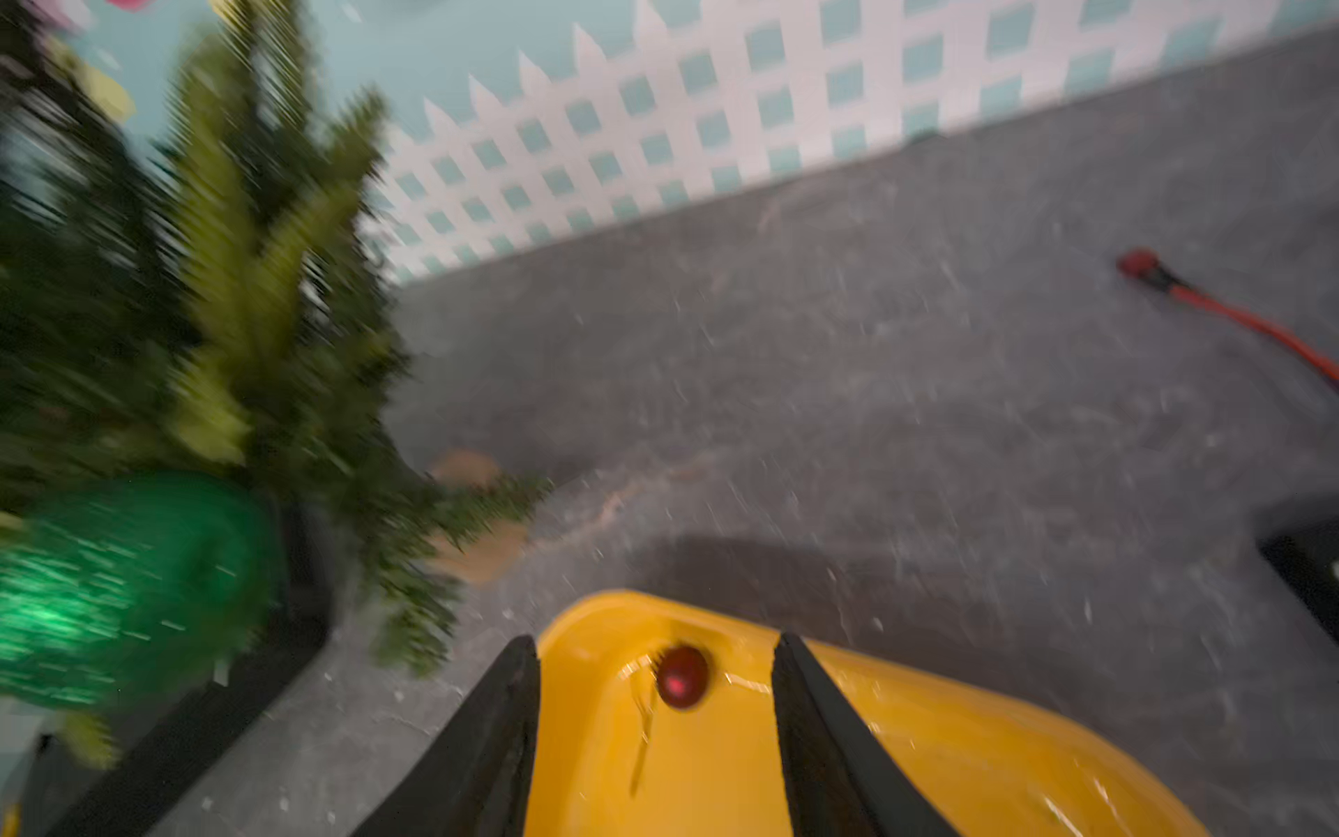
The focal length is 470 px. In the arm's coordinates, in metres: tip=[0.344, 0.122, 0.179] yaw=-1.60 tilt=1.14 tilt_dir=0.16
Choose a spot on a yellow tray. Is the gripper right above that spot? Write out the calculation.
Yellow tray: at (1006, 765)
Going straight down, the gripper lands at: (807, 738)
Gap right in the image: about 0.077 m
Gap up in the image: about -0.010 m
Image right, in the arm's axes = (cos(yaw), sin(yaw)) = (cos(-1.60), sin(-1.60)) = (-0.029, -1.000)
Image up, in the arm's axes = (-sin(yaw), cos(yaw)) = (1.000, -0.029)
Move = gap right * image right + gap up * image up = 0.077 * (-0.029, -1.000) + (-0.010) * (1.000, -0.029) = (-0.012, -0.077) m
Target = tip + move = (0.344, 0.122) + (-0.012, -0.077) = (0.332, 0.045) m
Distance to move = sqrt((-0.012)^2 + (-0.077)^2) = 0.078 m
Lined up (within 0.02 m)? 0.078 >= 0.02, so no
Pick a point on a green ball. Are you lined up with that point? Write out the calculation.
Green ball: at (141, 565)
Going straight down, the gripper lands at: (807, 738)
Gap right in the image: about -0.127 m
Gap up in the image: about 0.022 m
Image right, in the arm's axes = (cos(yaw), sin(yaw)) = (cos(-1.60), sin(-1.60)) = (-0.029, -1.000)
Image up, in the arm's axes = (-sin(yaw), cos(yaw)) = (1.000, -0.029)
Move = gap right * image right + gap up * image up = -0.127 * (-0.029, -1.000) + 0.022 * (1.000, -0.029) = (0.026, 0.126) m
Target = tip + move = (0.344, 0.122) + (0.026, 0.126) = (0.370, 0.248) m
Distance to move = sqrt(0.026^2 + 0.126^2) = 0.129 m
Lined up (within 0.02 m)? 0.129 >= 0.02, so no
